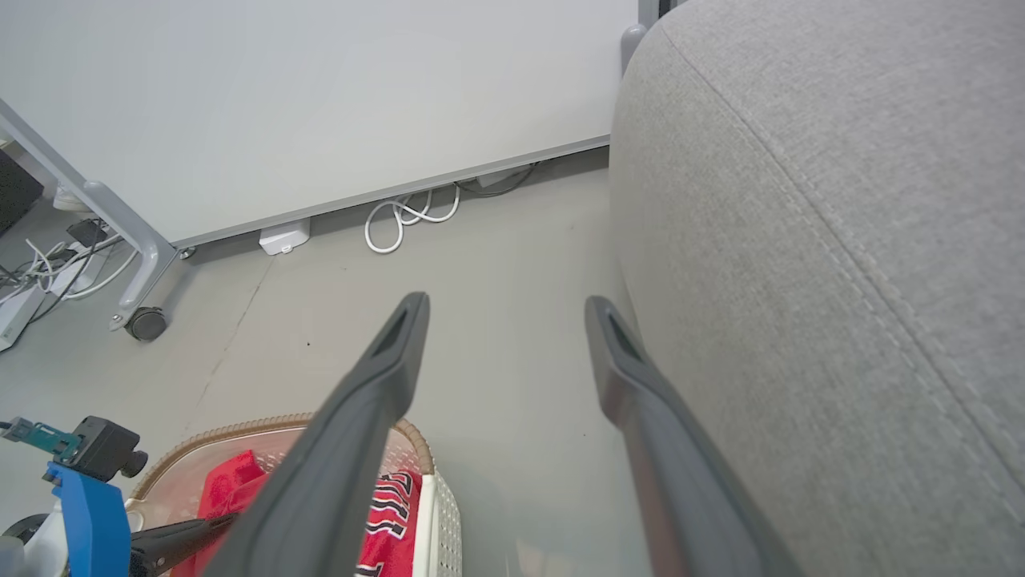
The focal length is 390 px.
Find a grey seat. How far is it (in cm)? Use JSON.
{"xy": [817, 169], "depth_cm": 15.0}
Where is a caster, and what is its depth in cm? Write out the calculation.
Pixel: (147, 323)
Edge pixels: (133, 337), (161, 309)
Size in pixels = sqrt((161 - 133)^2 + (337 - 309)^2) = 40 px
Physical size: about 6.7 cm
Distance from the camera = focal length * physical size / size in pixels = 390 * 6.7 / 40 = 65.3 cm
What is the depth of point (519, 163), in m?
0.701
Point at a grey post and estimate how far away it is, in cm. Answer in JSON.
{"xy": [154, 249], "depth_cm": 75.3}
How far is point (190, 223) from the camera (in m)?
0.743
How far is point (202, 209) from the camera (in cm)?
72.3
